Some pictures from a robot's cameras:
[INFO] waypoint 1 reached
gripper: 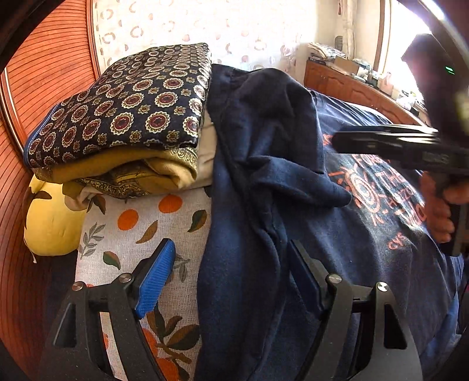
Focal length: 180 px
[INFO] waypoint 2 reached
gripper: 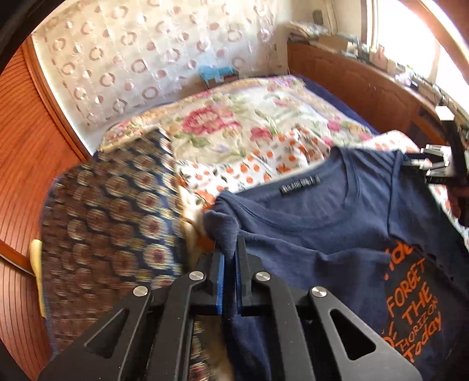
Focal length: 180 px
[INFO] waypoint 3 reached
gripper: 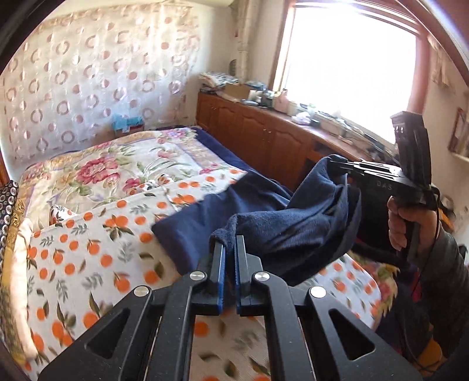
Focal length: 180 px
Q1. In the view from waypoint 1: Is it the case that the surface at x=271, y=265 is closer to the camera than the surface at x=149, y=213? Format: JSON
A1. {"estimate": true}

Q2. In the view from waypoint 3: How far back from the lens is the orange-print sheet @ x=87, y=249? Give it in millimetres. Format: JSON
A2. {"estimate_mm": 210}

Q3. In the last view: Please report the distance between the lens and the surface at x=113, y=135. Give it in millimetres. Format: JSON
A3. {"estimate_mm": 1548}

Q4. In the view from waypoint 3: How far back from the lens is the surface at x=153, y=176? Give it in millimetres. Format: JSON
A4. {"estimate_mm": 819}

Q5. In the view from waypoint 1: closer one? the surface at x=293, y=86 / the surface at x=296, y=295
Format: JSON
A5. {"estimate": "surface at x=296, y=295"}

